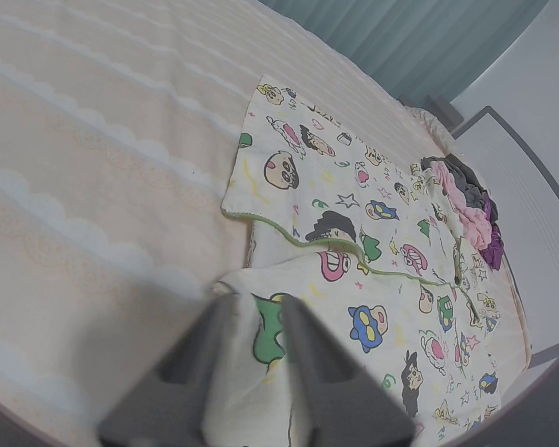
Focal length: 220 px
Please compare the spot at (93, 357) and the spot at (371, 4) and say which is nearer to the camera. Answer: The spot at (93, 357)
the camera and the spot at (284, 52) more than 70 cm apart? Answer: No
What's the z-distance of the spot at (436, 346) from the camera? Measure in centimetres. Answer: 22.4 cm
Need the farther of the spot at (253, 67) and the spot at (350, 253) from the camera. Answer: The spot at (253, 67)
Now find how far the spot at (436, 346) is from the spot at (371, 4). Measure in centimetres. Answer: 157.9 cm
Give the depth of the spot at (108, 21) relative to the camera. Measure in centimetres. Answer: 16.2 cm
